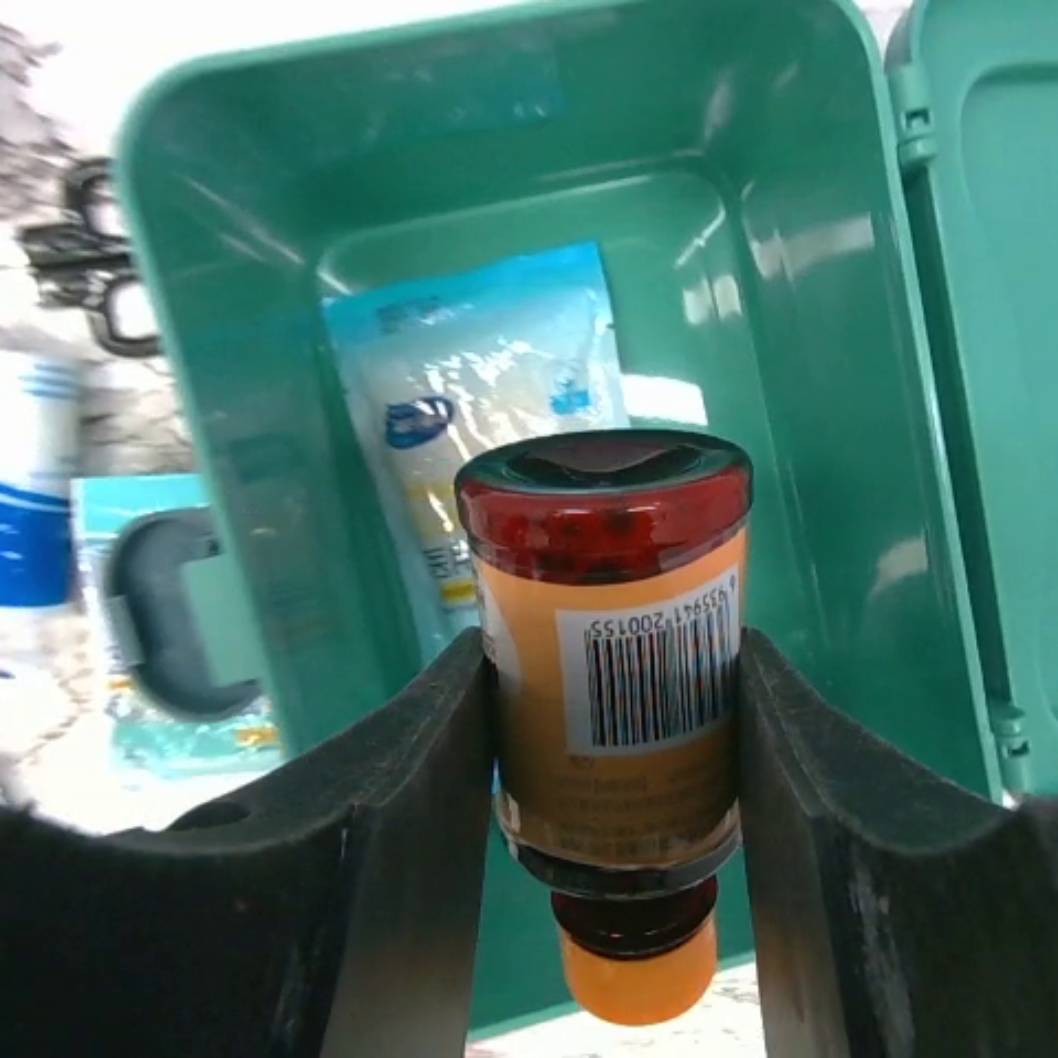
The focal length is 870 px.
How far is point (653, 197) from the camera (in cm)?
29.8
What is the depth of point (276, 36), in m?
0.278
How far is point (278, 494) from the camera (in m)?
0.212
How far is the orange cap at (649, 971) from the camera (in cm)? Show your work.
Actual span ≈ 2.6 cm
Opposite edges: (568, 980), (715, 965)
Span in pixels = √((715 - 568)² + (980 - 965)²) = 148 px
Depth = focal length · actual span / span in pixels = 870 · 2.6 / 148 = 15.3 cm
